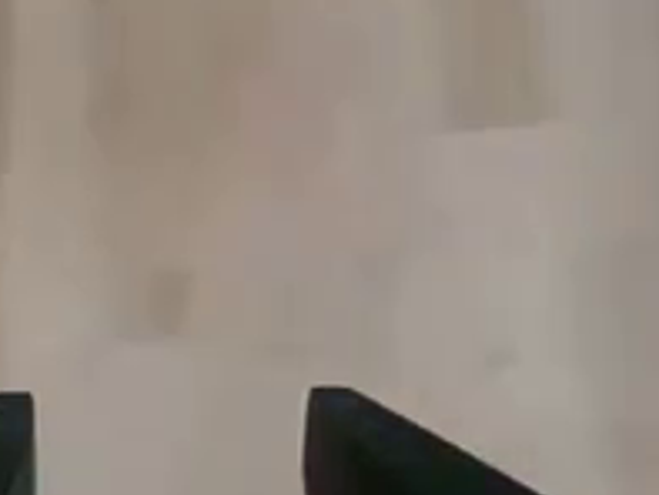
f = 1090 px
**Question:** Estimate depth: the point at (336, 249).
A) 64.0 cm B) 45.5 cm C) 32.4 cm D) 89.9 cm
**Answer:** B) 45.5 cm

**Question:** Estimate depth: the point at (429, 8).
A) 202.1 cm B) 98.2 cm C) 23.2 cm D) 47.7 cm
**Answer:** D) 47.7 cm

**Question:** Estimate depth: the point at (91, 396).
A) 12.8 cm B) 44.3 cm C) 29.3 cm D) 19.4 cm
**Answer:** B) 44.3 cm

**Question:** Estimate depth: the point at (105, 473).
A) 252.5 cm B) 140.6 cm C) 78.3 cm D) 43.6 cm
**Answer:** D) 43.6 cm

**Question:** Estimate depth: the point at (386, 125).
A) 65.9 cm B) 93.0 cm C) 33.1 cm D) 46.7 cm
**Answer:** D) 46.7 cm

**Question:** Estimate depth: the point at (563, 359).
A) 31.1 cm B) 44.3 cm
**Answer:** B) 44.3 cm

